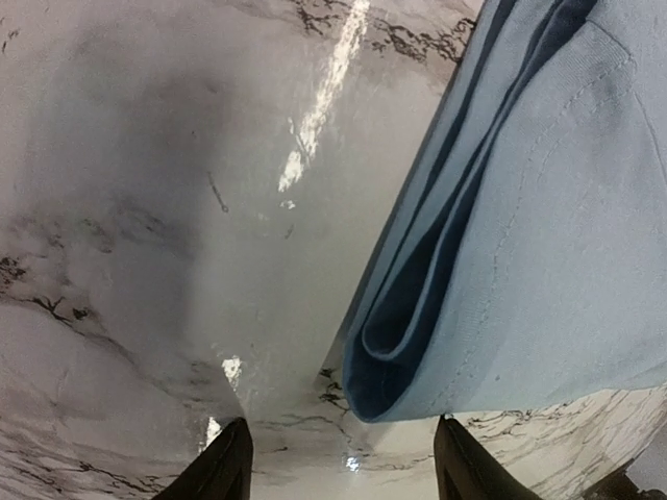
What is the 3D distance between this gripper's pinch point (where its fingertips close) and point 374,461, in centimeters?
4.0

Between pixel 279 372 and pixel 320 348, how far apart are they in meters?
0.013

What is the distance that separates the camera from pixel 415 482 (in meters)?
0.139

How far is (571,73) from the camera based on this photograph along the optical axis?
7.4 centimetres

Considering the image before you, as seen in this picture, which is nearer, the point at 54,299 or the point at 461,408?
the point at 54,299

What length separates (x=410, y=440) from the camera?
0.394 ft

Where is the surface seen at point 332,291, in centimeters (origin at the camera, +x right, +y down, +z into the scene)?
(-0.2, 0.8, 8.3)

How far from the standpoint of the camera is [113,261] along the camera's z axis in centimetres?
6.4

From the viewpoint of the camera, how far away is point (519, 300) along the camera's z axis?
10.3 centimetres

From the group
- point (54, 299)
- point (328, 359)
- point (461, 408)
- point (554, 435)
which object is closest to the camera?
point (54, 299)

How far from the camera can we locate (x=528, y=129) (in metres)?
0.079

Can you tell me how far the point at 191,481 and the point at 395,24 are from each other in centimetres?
10.6

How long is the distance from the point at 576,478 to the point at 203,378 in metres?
0.427

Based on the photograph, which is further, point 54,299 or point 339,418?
point 339,418

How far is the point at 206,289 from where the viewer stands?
7.3 centimetres

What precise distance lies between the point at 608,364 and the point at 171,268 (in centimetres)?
20.6

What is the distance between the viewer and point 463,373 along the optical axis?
0.106 meters

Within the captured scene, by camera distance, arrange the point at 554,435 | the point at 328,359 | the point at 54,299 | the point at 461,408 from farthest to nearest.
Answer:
the point at 554,435 > the point at 461,408 > the point at 328,359 > the point at 54,299

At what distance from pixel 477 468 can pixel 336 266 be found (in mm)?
57

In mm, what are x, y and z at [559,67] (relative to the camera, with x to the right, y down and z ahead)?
(59, -52, 73)

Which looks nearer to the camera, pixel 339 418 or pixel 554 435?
pixel 339 418

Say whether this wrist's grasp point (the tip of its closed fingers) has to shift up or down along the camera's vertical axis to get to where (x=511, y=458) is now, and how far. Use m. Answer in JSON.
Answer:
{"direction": "down", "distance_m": 0.065}

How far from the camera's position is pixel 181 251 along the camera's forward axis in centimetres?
6.8

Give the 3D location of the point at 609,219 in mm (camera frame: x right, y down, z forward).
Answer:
(100, -14, 104)

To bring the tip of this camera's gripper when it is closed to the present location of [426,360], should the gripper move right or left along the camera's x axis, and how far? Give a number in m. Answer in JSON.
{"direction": "right", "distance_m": 0.024}

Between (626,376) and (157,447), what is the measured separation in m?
0.254

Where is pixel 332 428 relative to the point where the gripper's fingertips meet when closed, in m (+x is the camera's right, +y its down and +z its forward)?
(-0.003, 0.002, 0.011)
